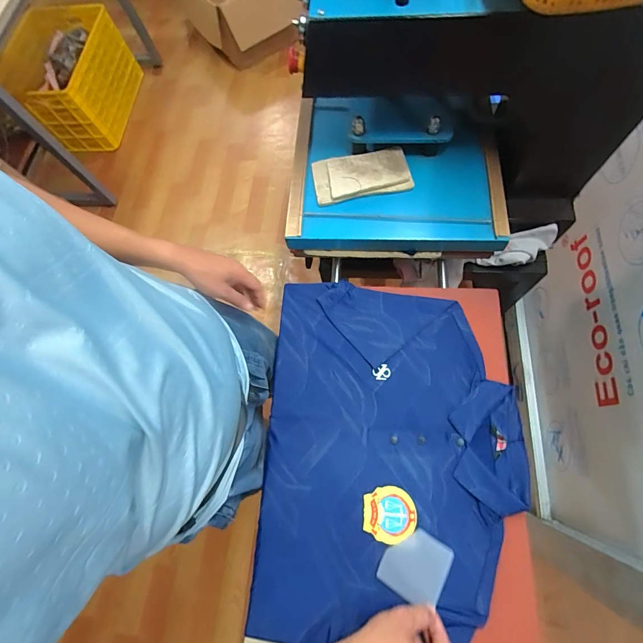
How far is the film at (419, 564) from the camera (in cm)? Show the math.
Opposite edges: (428, 534), (401, 598)
Physical span ≈ 9.9 cm
Apparent span = √((428 - 401)² + (598 - 534)²) = 69 px
Focal length ≈ 370 px
Depth = focal length × physical span / apparent span = 370 × 9.9 / 69 = 53.1 cm
